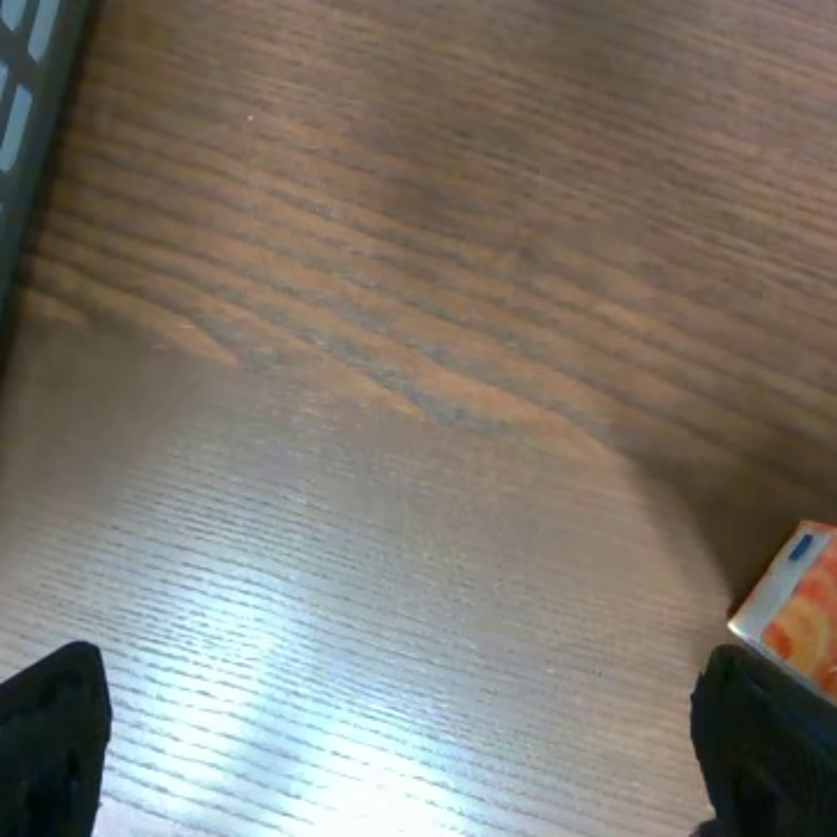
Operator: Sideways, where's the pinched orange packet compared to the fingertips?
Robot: right: 0.157 m
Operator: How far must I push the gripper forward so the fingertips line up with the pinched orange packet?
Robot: 0.140 m
